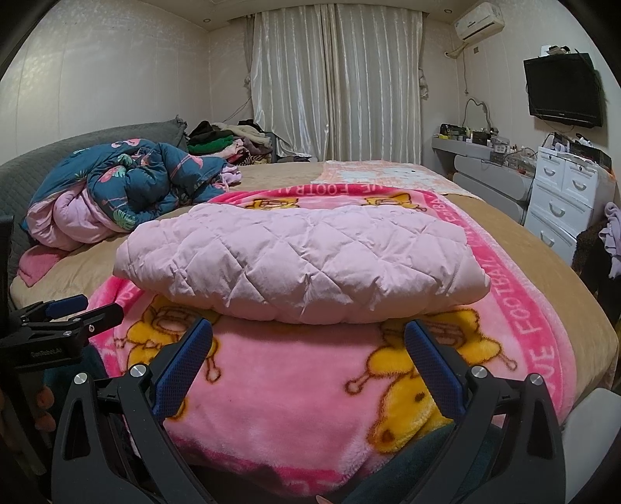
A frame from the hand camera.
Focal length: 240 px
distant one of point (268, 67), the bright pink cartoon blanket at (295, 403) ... Point (268, 67)
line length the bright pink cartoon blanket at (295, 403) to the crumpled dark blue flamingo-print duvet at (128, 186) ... 1042 millimeters
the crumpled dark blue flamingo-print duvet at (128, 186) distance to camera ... 774 millimeters
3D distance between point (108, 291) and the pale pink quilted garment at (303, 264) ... 399 millimeters
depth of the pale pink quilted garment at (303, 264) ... 292 millimeters
